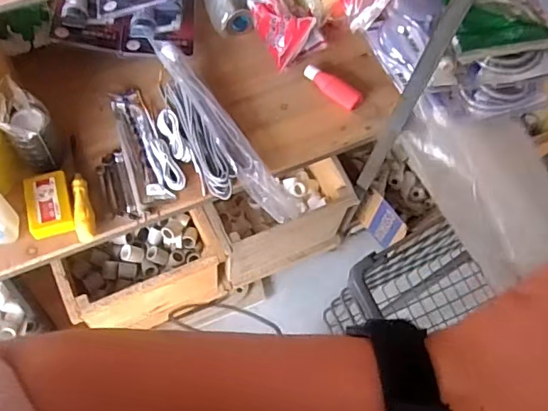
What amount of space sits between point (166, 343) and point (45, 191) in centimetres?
63.5

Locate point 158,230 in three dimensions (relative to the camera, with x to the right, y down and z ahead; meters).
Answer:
(-0.252, 0.054, 1.098)

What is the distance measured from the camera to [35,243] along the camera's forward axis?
2.506ft

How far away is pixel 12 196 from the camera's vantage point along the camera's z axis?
0.815 metres

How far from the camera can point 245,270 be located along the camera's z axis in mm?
1181

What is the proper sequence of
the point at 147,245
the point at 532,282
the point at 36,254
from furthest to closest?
the point at 147,245 > the point at 36,254 > the point at 532,282

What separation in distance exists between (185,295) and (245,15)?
1.977ft

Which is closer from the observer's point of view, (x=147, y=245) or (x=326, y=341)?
(x=326, y=341)

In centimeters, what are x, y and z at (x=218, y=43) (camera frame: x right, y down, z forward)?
(-10.7, -30.6, 97.3)

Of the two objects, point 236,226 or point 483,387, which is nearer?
point 483,387

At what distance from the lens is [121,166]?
2.721ft

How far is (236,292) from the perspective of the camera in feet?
4.222

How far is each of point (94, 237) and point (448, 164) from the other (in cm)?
63.7

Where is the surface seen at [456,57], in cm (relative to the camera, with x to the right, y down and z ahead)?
(29.5, -24.1, 86.3)

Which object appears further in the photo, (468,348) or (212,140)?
(212,140)

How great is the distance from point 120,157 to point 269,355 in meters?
0.683

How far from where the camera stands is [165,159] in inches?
32.76

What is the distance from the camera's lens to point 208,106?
0.870 meters

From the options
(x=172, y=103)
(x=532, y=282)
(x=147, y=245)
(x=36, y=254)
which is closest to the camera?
(x=532, y=282)

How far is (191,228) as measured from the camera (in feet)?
3.648

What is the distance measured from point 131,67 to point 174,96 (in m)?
0.170

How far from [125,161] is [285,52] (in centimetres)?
34.2

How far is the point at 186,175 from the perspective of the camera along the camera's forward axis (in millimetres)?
830
